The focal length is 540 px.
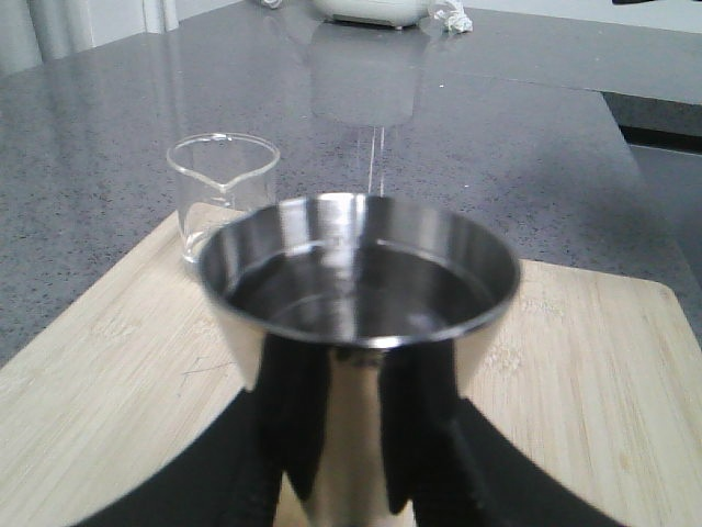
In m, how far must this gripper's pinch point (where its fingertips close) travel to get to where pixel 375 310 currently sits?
0.025

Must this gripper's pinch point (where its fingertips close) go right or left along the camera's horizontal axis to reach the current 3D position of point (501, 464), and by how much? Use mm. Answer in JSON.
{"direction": "right", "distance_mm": 21}

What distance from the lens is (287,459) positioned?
0.275 ft

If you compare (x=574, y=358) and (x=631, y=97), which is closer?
(x=574, y=358)

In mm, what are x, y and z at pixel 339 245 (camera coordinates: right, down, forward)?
(-2, 1, 101)

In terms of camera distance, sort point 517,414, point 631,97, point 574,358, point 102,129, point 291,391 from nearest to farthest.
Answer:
point 291,391
point 517,414
point 574,358
point 102,129
point 631,97

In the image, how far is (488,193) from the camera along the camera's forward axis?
0.412m

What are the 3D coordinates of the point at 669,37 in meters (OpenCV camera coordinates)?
(0.626, -0.401, 1.075)

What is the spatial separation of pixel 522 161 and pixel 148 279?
1.099 ft

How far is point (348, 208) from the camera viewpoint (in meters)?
0.100

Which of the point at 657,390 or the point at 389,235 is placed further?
the point at 657,390

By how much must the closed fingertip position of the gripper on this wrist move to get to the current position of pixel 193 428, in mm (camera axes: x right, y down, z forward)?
(-55, 32, 73)

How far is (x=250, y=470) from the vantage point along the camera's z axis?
73 mm

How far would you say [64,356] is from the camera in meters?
0.215

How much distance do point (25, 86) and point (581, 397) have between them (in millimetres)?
575

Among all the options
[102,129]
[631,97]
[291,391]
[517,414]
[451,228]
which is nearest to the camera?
[291,391]

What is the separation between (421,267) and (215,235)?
3.8cm

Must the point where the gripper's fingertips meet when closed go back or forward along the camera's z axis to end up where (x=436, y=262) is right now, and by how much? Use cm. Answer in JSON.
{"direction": "back", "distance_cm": 1.8}

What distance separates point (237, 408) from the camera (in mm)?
89

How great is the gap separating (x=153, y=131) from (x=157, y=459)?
0.356 m

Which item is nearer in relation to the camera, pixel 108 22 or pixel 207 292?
pixel 207 292

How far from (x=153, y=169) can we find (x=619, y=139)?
0.436m

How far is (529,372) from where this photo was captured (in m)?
0.227

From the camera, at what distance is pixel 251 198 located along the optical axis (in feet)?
0.793

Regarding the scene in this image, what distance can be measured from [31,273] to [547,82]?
63.7 cm

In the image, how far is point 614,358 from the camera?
241 mm

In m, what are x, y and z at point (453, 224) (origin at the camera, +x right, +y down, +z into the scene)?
(0.018, -0.003, 0.095)
